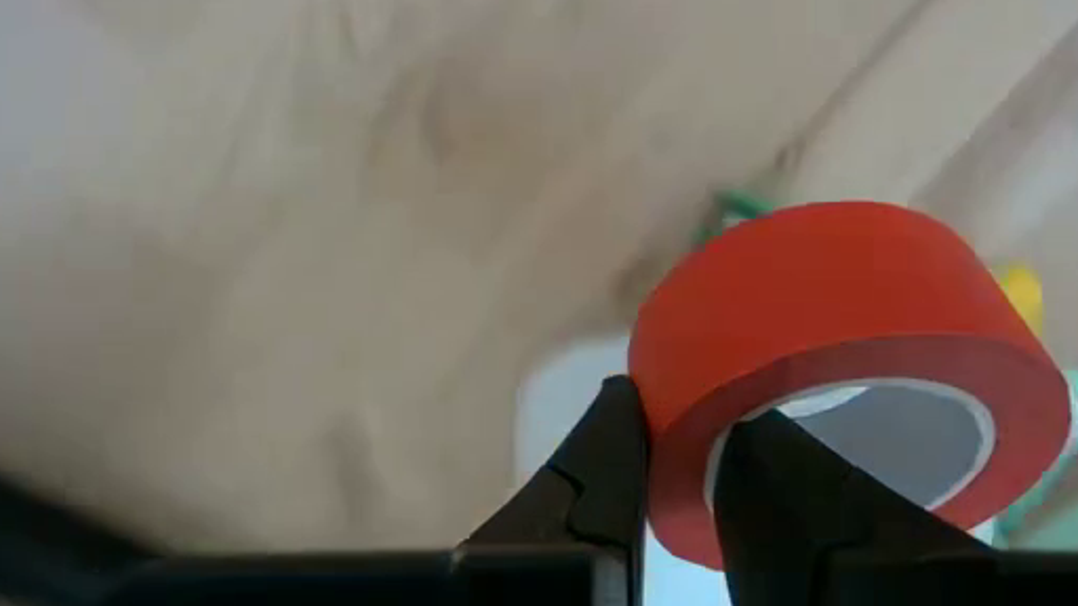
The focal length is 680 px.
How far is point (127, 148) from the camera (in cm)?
16.5
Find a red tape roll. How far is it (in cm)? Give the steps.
Position in the image: (836, 295)
Endpoints: (645, 406), (1039, 341)
Size in the image = √((1039 - 645)² + (406 - 341)²) = 399 px
Actual size ≈ 5.2 cm
Depth = focal length × actual size / size in the image = 680 × 5.2 / 399 = 8.9 cm
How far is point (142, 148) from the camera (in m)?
0.17
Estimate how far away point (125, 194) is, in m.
0.17
